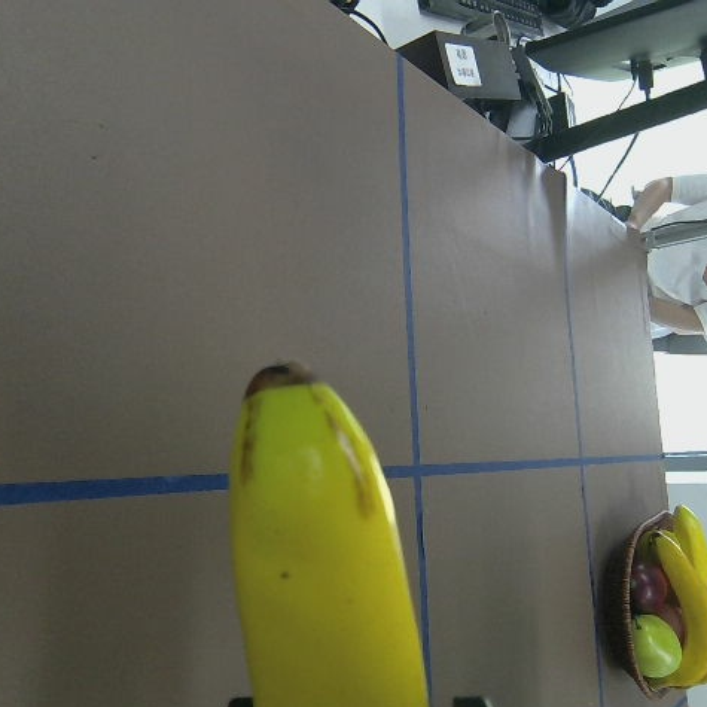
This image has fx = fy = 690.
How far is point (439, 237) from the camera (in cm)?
68.4
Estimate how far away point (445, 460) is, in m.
0.646
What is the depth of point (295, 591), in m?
0.134
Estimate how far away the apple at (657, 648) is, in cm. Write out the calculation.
Actual size ≈ 7.6 cm
Edge pixels: (651, 614), (662, 676)
Apparent size = √((662 - 651)² + (676 - 614)²) = 63 px
Distance from the camera = focal length × actual size / apparent size = 690 × 7.6 / 63 = 83.2 cm
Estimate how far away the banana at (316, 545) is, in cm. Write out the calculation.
Actual size ≈ 3.3 cm
Edge pixels: (234, 559), (396, 532)
Apparent size = √((396 - 234)² + (559 - 532)²) = 164 px
Distance from the camera = focal length × actual size / apparent size = 690 × 3.3 / 164 = 13.9 cm
